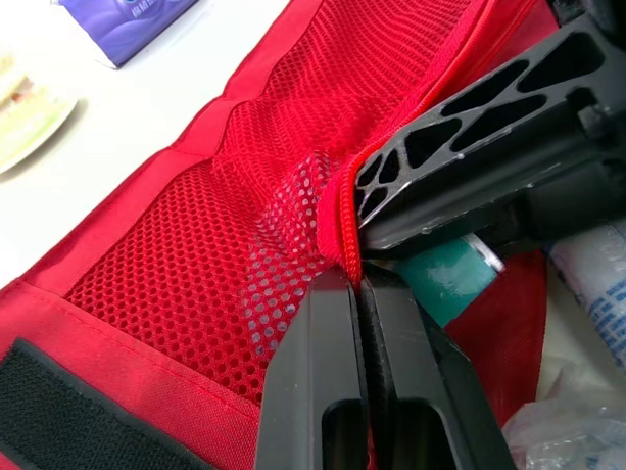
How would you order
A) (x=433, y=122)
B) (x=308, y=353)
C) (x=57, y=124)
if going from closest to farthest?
(x=308, y=353) < (x=433, y=122) < (x=57, y=124)

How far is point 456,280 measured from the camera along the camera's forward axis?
9.1 cm

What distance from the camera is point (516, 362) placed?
11.4 cm

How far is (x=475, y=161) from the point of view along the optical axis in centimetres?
7.6

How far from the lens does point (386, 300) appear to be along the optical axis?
7.3 centimetres

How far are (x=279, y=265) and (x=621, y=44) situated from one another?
89mm

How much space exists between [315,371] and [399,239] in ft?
0.119

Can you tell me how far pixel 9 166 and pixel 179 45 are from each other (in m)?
0.161

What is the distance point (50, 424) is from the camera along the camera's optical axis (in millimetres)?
106

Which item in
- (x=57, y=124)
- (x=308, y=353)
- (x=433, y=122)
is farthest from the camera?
(x=57, y=124)

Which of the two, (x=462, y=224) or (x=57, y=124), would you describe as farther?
(x=57, y=124)

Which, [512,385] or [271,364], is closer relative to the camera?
[271,364]

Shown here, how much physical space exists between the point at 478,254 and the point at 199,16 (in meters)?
0.358

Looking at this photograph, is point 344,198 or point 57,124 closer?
point 344,198

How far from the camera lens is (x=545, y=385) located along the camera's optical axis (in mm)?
111

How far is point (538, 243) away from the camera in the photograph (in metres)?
0.089

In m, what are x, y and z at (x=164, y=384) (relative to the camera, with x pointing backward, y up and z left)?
(-0.106, -0.039, 0.039)

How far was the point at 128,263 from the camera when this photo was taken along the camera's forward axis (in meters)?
0.144

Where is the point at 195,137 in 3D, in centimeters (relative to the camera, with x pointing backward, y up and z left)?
(-21.1, 5.1, 6.2)

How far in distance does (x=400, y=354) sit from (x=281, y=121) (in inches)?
5.46

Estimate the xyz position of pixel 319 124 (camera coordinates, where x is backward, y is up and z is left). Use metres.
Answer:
(-0.166, 0.046, -0.003)

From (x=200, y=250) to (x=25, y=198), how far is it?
0.675 ft

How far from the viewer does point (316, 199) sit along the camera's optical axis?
0.114m
